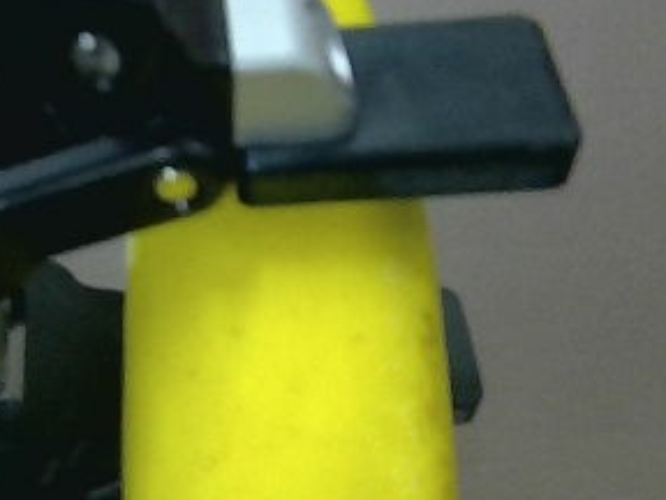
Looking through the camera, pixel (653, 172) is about 38.7 centimetres away.
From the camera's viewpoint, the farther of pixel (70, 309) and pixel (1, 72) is pixel (70, 309).
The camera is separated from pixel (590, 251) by 39.6 centimetres.
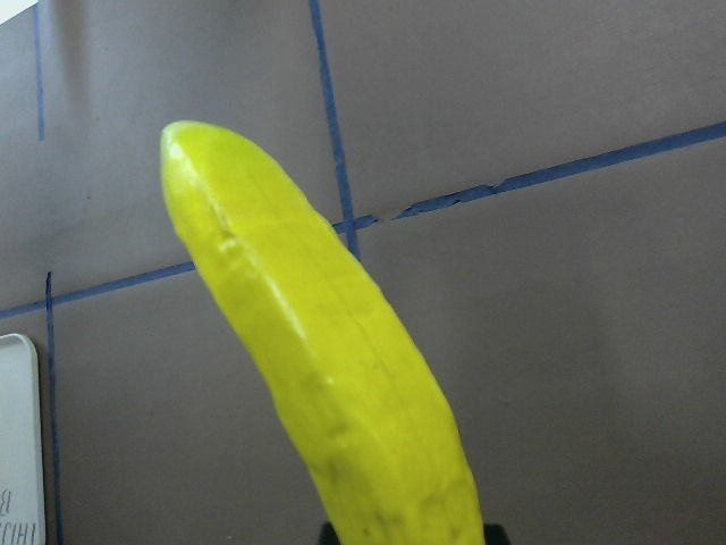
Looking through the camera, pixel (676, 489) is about 35.0 centimetres away.
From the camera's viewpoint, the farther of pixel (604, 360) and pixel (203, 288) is pixel (203, 288).
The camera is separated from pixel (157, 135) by 57.6 centimetres.
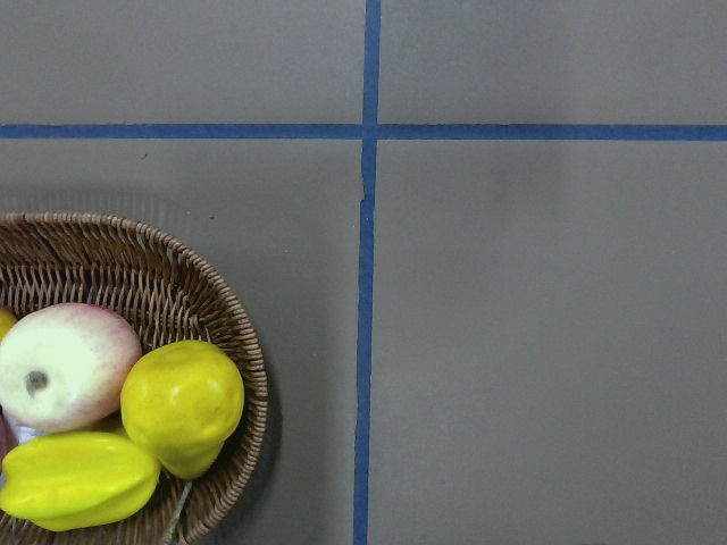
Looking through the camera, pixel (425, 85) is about 35.4 centimetres away.
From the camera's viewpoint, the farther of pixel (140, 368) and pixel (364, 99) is pixel (364, 99).
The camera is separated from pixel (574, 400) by 35.8 centimetres.
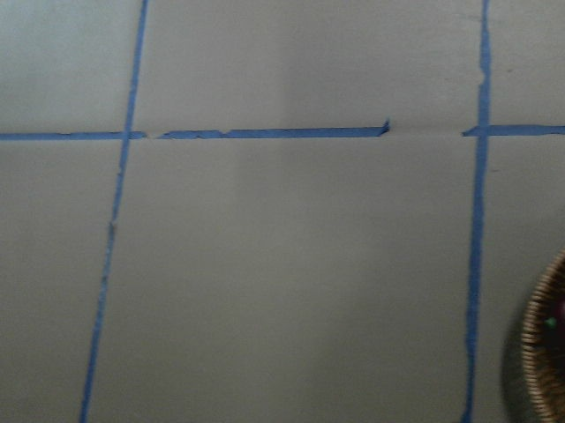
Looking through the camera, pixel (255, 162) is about 44.3 centimetres away.
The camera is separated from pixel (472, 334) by 35.7 centimetres.
